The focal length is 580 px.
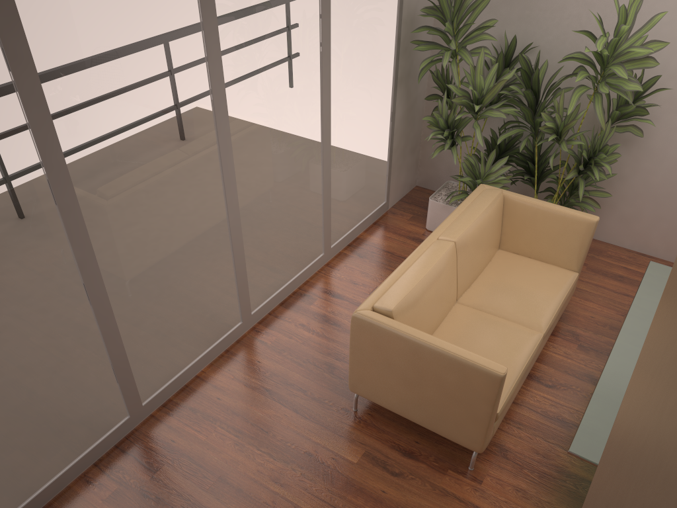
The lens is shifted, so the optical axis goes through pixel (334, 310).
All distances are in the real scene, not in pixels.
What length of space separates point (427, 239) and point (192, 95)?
1.63 metres

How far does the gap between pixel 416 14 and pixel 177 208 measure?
276cm

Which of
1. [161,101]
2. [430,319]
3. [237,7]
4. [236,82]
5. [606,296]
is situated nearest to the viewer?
[161,101]

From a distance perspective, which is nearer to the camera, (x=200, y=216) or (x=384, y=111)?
(x=200, y=216)

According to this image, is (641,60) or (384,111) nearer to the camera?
(641,60)

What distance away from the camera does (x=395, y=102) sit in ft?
15.9

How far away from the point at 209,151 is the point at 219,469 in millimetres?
1790

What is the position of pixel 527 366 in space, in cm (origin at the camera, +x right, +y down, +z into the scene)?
(113, 33, 343)

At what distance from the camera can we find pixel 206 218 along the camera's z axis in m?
3.40

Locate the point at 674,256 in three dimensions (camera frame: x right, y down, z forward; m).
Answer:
(2.84, -0.45, 4.86)

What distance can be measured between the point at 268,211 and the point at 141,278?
1083mm

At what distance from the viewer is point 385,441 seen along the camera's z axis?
3.48m

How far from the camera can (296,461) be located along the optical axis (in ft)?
11.1

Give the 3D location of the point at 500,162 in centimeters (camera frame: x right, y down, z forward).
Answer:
(130, -116, 457)

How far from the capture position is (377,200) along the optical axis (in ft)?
17.3

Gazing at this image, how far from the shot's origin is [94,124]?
8.40 feet

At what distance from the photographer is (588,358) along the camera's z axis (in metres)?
4.02

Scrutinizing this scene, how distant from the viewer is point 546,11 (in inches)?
174

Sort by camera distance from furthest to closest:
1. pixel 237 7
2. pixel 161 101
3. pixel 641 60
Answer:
pixel 641 60 → pixel 237 7 → pixel 161 101

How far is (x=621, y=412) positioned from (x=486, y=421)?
2906 mm

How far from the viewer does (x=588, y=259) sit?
16.2 ft

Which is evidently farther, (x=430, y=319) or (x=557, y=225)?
(x=557, y=225)

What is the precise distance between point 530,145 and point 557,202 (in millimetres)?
552
